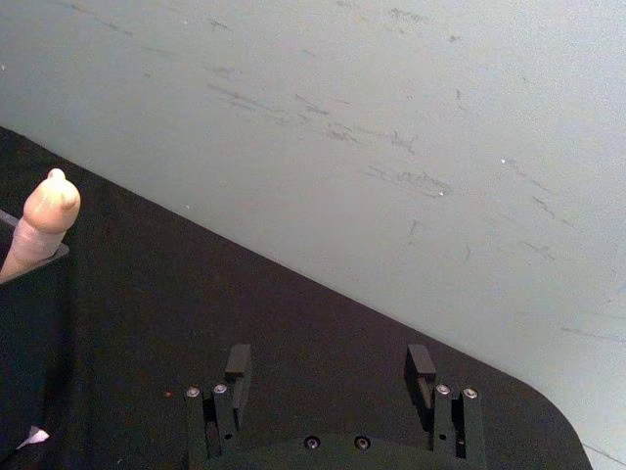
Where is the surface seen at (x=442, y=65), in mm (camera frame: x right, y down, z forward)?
(117, -152, 341)

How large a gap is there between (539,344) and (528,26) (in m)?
0.31

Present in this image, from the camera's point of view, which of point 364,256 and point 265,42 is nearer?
point 265,42

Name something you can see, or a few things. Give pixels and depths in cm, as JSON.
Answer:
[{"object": "spoon", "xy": [44, 218], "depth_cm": 13.9}]

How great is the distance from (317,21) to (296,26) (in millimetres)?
21

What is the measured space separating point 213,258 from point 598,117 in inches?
14.97

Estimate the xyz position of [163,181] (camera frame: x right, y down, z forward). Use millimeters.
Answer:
(-180, -66, 469)

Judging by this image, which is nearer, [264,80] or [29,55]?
[264,80]

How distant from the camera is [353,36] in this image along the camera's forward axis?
355 millimetres

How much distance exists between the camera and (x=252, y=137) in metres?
0.42

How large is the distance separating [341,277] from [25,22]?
47.2 cm

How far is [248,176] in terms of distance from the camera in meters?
0.43

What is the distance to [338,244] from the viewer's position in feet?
1.42

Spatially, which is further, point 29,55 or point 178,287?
point 29,55

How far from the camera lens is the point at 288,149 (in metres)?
0.41

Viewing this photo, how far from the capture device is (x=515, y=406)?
15.11 inches

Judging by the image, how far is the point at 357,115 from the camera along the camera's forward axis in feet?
1.24

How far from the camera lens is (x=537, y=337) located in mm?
404
